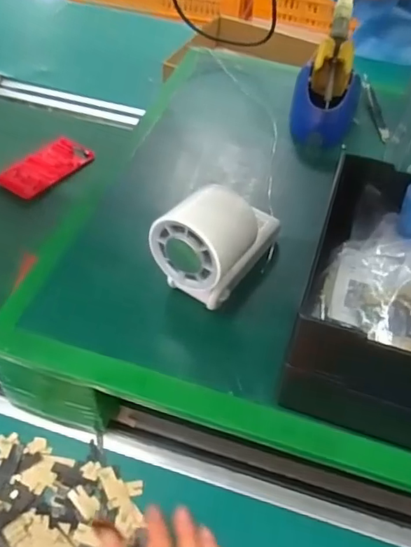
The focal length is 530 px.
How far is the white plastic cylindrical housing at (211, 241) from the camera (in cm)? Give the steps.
Edges: (246, 201), (169, 286)
True size ~ 9.3 cm
Apparent size = sqrt((246 - 169)**2 + (286 - 201)**2) = 115 px
Distance = focal length * true size / apparent size = 530 * 9.3 / 115 = 42.9 cm
